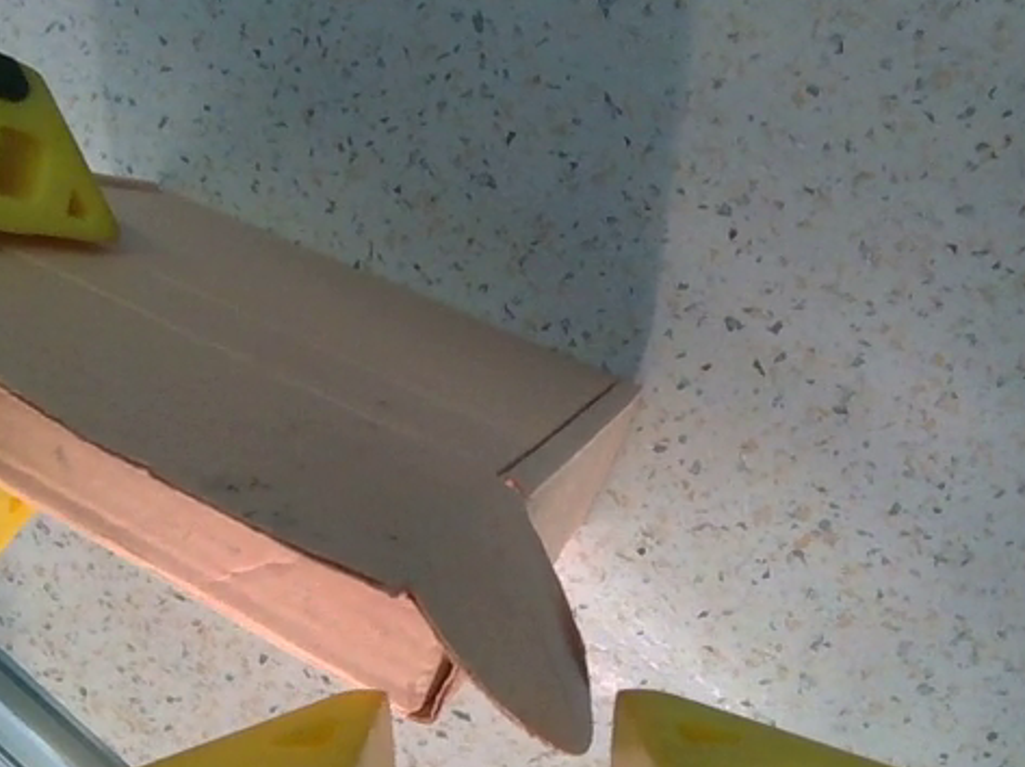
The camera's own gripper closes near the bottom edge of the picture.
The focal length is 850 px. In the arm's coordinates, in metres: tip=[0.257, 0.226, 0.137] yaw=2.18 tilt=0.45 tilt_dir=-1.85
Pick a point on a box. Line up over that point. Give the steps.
Box: at (265, 421)
Going straight down, the gripper lands at: (646, 498)
Offset right in the picture ≈ -0.041 m
Offset up in the picture ≈ 0.031 m
Picture right, in the arm's axes = (cos(yaw), sin(yaw)) = (cos(2.18), sin(2.18)) = (-0.572, 0.820)
Picture up, in the arm's axes = (-sin(yaw), cos(yaw)) = (-0.820, -0.572)
Move = offset right × picture right + offset up × picture up = -0.041 × (-0.572, 0.820) + 0.031 × (-0.820, -0.572) = (-0.002, -0.051) m
New position = tip + move = (0.257, 0.226) + (-0.002, -0.051) = (0.255, 0.175) m
Distance to move = √((-0.002)² + (-0.051)²) = 0.051 m
Already lined up (within 0.02 m)? 0.051 ≥ 0.02, so no
